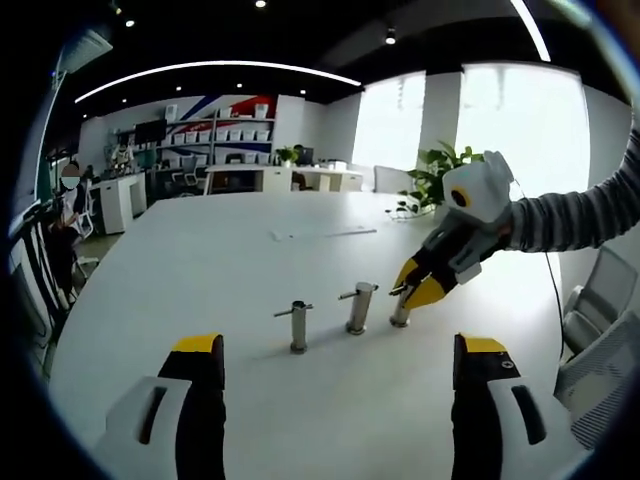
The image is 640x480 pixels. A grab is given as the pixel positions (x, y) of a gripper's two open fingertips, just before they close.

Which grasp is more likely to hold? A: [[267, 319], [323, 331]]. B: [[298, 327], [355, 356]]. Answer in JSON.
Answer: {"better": "A", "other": "finger_hits_object"}

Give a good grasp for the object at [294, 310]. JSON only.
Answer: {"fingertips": [[266, 333], [319, 323]]}

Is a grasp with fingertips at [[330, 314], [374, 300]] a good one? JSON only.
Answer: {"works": true}

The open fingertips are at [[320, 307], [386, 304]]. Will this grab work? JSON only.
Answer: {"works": true}

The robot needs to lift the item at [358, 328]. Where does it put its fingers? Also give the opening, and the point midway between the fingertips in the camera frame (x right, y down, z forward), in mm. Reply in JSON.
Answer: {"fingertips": [[336, 299], [383, 317]], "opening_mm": 59, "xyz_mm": [29, 73, 233]}

